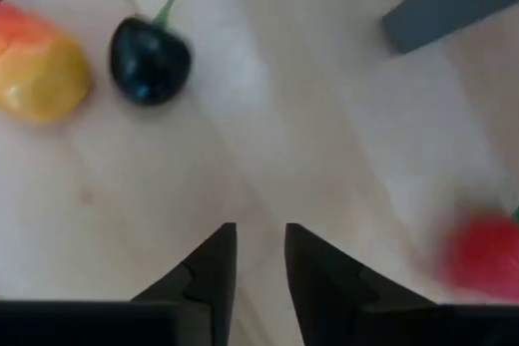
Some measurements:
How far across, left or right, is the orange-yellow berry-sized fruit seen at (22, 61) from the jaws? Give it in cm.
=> Left: 6.5cm.
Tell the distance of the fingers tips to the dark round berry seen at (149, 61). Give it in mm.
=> 65mm.
